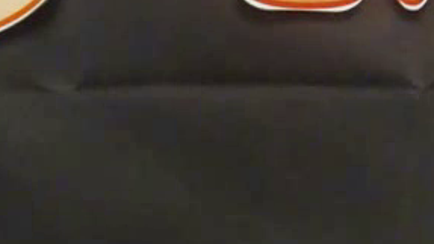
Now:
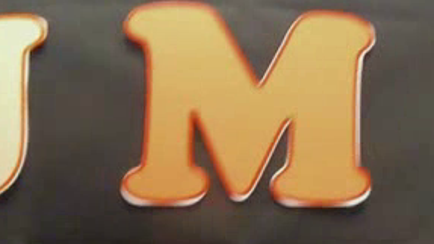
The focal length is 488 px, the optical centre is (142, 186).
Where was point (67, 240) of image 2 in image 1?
[150, 78]
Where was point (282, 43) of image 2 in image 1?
out of view
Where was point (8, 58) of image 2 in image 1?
out of view
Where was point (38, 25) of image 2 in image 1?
out of view
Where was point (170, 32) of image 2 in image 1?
out of view
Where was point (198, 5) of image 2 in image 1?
out of view
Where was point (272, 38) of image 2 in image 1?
out of view
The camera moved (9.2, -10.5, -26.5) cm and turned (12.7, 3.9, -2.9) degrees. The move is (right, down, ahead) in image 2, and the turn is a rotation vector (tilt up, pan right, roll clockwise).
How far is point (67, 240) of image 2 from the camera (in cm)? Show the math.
Match in image 1: (150, 78)
Lens distortion: too large to triangulate
Depth by eye ≈ 71.3 cm
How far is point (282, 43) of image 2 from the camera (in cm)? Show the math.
Match in image 1: out of view, so can't triangulate
Depth by eye ≈ 66.0 cm
